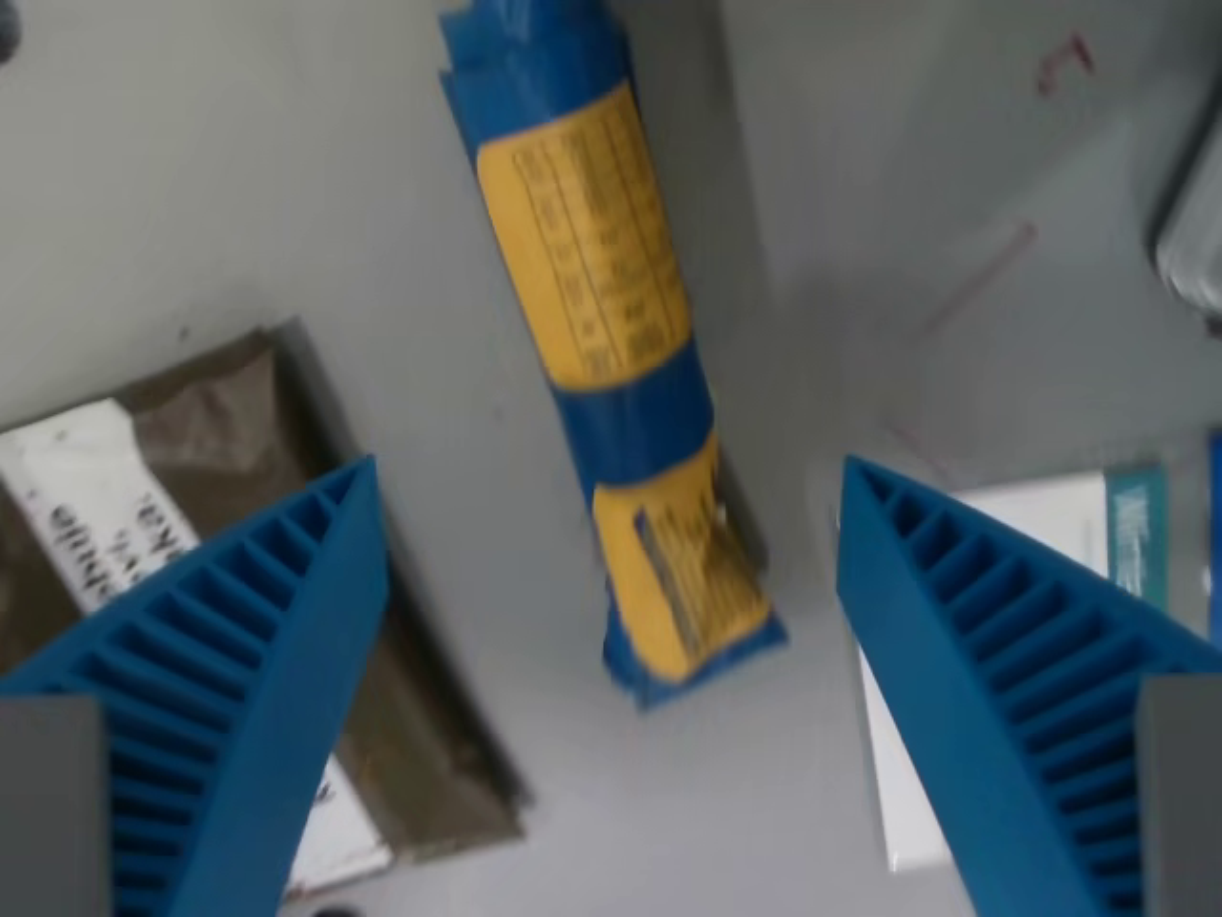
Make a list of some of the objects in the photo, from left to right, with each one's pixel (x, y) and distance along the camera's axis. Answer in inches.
brown packet: [231, 430]; 10.1 in
blue object: [518, 65]; 8.0 in
blue and yellow tube: [539, 94]; 8.0 in

